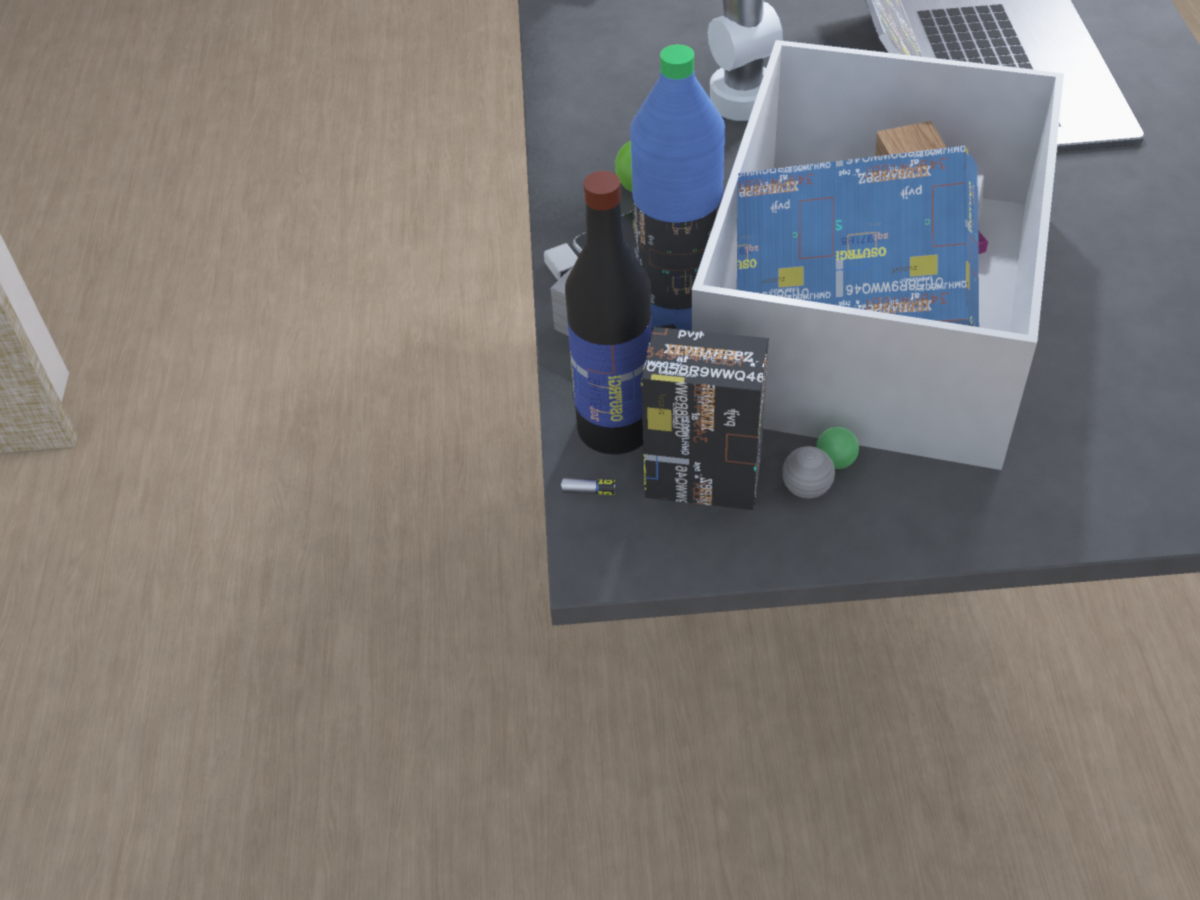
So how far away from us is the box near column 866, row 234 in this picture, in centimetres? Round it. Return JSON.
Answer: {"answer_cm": 126}
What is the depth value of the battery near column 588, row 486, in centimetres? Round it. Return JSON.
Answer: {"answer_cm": 129}
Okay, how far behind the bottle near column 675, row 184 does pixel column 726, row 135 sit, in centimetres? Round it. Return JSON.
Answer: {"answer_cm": 37}
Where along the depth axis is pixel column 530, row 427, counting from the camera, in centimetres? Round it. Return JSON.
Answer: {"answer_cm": 244}
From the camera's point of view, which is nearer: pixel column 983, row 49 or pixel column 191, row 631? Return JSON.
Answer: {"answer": "pixel column 983, row 49"}
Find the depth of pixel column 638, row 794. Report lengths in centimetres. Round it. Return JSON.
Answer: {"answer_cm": 197}
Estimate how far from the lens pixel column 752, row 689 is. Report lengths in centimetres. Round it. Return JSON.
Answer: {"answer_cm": 207}
